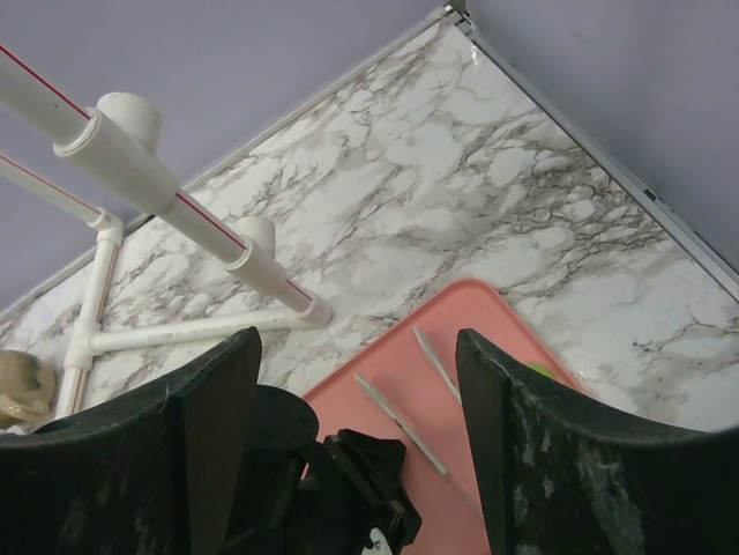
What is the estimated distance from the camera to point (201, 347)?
573 millimetres

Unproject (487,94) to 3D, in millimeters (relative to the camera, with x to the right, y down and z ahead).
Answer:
(143, -233, 562)

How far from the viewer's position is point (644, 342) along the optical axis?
1.306 ft

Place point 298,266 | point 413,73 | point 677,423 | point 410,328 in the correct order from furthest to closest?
point 413,73 > point 298,266 > point 410,328 > point 677,423

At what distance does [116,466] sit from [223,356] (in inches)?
2.05

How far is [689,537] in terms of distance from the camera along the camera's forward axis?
45 millimetres

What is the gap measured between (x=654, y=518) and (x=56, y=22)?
25.64 inches

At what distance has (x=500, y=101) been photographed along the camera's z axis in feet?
1.811

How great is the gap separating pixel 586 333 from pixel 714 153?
184 mm

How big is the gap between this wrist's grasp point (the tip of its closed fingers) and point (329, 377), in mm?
345

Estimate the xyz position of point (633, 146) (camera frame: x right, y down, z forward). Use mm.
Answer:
(275, -142, 474)

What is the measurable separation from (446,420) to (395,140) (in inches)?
13.94

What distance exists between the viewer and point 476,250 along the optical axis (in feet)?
1.606

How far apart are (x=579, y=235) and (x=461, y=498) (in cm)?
27.8

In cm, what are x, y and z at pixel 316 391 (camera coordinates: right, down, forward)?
(-6.0, 11.8, 48.6)

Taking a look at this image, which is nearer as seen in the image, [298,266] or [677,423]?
[677,423]

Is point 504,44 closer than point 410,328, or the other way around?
point 410,328

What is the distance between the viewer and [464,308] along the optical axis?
0.466 metres

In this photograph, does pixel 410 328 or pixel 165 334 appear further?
pixel 165 334

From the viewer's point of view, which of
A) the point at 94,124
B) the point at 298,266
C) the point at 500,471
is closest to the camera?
the point at 500,471

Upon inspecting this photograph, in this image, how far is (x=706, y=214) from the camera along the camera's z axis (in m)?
0.421

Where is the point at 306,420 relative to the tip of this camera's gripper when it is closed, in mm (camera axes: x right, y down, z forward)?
(-33, 61, 113)

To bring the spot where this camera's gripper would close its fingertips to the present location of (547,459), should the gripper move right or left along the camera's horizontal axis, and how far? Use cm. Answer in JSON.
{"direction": "right", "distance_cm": 3.4}

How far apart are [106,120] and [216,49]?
1.285 ft

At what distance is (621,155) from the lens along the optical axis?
1.607ft

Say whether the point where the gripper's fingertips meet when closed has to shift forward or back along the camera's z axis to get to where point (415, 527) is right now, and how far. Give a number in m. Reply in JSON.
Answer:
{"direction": "forward", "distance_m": 0.162}

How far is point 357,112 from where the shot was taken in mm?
632
